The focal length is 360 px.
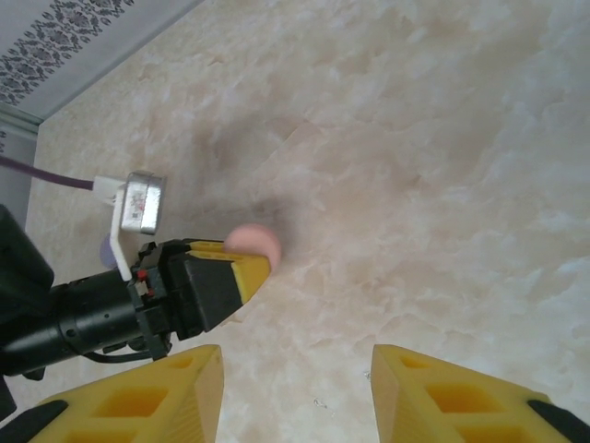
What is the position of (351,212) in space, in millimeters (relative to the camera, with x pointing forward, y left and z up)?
(311, -48, 11)

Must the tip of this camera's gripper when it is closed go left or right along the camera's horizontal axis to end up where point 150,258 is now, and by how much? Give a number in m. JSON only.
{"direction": "left", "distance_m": 0.105}

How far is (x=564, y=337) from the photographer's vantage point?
0.215 m

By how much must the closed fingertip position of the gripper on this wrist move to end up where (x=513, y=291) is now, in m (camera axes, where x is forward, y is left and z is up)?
(0.140, -0.142, -0.007)

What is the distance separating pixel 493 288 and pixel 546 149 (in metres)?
0.099

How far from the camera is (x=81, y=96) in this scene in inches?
25.96

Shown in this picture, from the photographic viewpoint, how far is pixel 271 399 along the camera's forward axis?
31.6 cm

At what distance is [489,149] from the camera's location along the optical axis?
0.851 feet

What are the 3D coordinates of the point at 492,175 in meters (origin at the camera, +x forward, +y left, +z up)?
(0.255, -0.140, 0.035)

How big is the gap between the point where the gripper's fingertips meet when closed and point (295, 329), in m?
0.231

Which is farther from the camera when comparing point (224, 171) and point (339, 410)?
point (224, 171)

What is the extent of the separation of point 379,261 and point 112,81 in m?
0.560

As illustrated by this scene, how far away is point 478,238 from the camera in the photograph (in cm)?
25.2

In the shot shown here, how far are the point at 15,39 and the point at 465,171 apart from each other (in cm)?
71.7

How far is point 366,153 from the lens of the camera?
0.314m

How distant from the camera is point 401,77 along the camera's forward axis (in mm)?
309

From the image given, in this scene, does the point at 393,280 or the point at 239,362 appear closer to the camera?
the point at 393,280

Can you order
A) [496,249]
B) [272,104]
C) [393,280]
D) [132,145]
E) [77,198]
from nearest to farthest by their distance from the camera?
[496,249] < [393,280] < [272,104] < [132,145] < [77,198]

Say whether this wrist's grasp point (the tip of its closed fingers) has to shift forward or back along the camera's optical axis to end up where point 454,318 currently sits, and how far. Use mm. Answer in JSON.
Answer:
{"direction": "forward", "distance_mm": 157}

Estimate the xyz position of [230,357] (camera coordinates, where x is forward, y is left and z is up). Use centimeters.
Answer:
(35.1, 6.3, -12.8)

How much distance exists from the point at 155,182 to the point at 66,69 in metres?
0.578

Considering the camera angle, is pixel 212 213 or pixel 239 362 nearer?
pixel 239 362

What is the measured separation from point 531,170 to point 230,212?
274 mm

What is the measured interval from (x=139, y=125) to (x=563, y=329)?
1.768 ft

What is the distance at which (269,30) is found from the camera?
0.414 metres

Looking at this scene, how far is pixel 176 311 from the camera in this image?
255 mm

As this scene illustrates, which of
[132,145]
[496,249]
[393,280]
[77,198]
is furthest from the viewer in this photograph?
[77,198]
